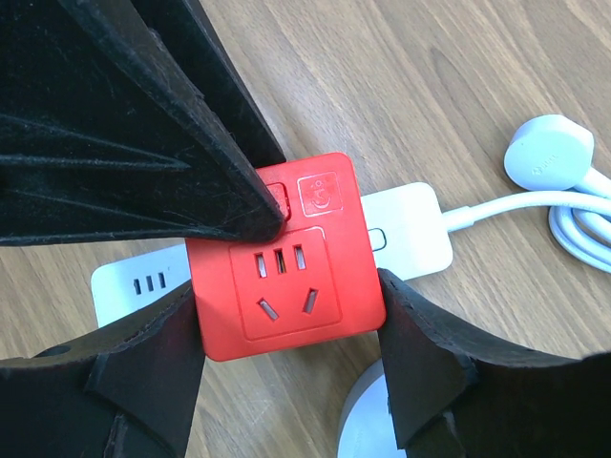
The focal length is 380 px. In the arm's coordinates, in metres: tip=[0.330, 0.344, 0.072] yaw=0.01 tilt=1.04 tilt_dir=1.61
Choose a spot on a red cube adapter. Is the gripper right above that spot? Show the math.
Red cube adapter: pixel (304, 288)
Where the gripper would land: (294, 280)
Error right in the picture ≈ 0.007 m
Error up in the picture ≈ -0.003 m
Picture right, in the arm's axes = (cos(yaw), sin(yaw)) = (cos(0.01), sin(0.01)) = (1.000, 0.010)
Picture up, in the arm's axes = (-sin(yaw), cos(yaw)) = (-0.010, 1.000)
Move = error right × picture right + error up × picture up = 0.007 × (1.000, 0.010) + (-0.003) × (-0.010, 1.000) = (0.007, -0.003) m
Target = tip + move = (0.330, 0.344) + (0.007, -0.003) = (0.337, 0.341) m
Length of the move = √(0.007² + (-0.003)²) = 0.008 m
Lined up (within 0.02 m)? 0.008 < 0.02, so yes
